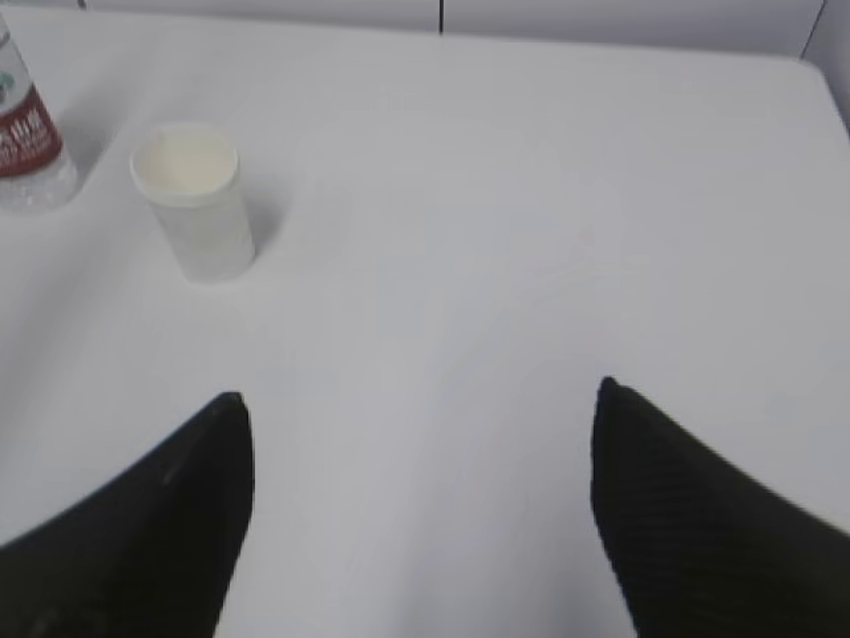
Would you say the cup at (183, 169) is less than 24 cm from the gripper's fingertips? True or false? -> False.
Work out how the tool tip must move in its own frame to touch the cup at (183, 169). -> Left: 15.6 cm, down: 3.4 cm, forward: 34.7 cm.
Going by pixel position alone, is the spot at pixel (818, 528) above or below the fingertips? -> Below.
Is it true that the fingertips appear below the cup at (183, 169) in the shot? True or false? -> True.
